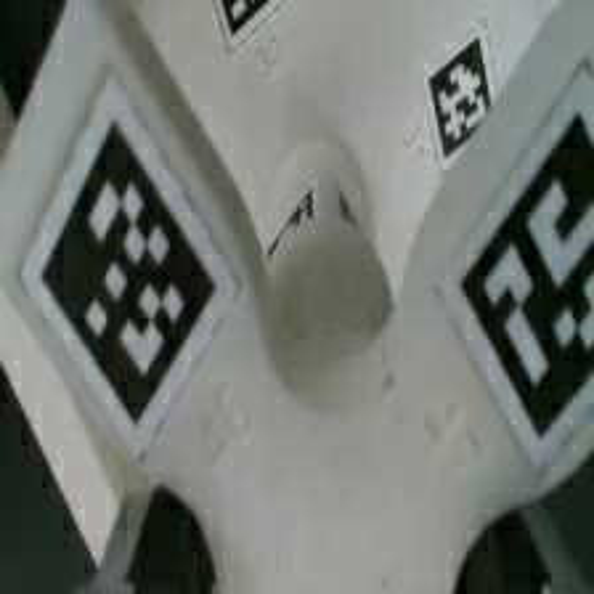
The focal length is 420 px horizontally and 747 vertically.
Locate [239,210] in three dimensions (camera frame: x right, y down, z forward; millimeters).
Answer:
(-10, -7, 67)

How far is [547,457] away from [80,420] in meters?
0.168

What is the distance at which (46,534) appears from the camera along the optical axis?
0.722 ft

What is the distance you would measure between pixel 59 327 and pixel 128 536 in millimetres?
22

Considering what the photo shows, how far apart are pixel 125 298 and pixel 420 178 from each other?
129 mm

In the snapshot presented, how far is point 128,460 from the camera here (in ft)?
0.223

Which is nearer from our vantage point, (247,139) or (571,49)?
(571,49)

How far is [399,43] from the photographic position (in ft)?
0.519

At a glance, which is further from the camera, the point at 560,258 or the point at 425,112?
the point at 425,112

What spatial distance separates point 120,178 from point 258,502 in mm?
36

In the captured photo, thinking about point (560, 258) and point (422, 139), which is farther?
point (422, 139)

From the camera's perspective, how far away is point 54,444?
174 millimetres

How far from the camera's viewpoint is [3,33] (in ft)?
0.523

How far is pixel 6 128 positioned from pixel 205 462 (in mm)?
142

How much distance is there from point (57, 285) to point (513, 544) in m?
0.075

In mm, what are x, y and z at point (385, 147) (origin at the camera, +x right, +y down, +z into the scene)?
(34, -33, 167)

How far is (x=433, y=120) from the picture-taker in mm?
165

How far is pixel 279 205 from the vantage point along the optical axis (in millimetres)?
163

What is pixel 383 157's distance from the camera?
168 mm

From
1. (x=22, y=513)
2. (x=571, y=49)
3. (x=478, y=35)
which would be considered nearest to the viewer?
(x=571, y=49)

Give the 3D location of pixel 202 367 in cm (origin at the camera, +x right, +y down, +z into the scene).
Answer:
(-1.6, 0.7, 6.6)

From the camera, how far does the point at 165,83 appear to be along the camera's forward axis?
6.2cm

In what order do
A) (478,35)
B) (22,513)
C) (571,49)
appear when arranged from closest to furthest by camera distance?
(571,49) < (478,35) < (22,513)
